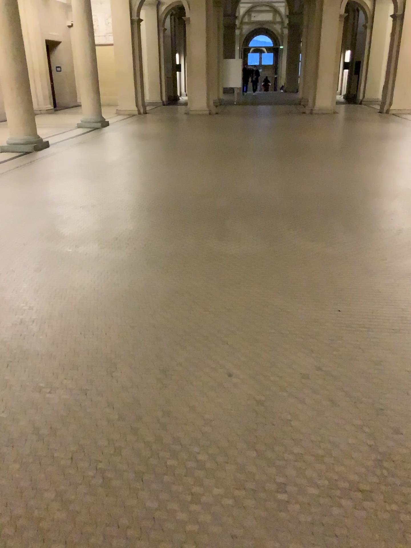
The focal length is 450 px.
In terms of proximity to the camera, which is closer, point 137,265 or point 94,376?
point 94,376

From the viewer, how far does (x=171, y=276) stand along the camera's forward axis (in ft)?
11.5

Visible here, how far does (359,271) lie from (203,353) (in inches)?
63.6

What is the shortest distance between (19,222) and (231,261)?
2.45m

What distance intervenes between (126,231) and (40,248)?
82 centimetres

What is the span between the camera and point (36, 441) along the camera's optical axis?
76.7 inches

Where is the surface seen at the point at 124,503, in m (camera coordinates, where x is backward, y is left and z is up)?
(-1.66, 0.29, -0.86)

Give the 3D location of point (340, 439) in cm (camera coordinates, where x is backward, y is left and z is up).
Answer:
(-193, -58, -73)

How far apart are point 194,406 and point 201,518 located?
58 cm

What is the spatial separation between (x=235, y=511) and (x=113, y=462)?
0.53 metres

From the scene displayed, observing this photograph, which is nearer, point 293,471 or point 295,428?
point 293,471

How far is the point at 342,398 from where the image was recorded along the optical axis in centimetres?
217

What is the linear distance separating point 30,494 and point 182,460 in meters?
0.58

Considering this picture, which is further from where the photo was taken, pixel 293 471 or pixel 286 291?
pixel 286 291

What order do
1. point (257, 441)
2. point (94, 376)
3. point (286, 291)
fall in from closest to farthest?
point (257, 441)
point (94, 376)
point (286, 291)

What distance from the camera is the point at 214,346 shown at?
2.60m

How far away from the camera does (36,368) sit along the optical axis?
2.43 meters

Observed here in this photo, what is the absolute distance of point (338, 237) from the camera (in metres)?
4.23

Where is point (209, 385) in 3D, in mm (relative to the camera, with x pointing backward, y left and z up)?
(-2281, -26, -589)

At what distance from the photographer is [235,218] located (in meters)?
4.75

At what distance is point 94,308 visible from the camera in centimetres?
305

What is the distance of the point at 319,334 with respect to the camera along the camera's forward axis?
2.71 meters

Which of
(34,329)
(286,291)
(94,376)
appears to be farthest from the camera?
(286,291)
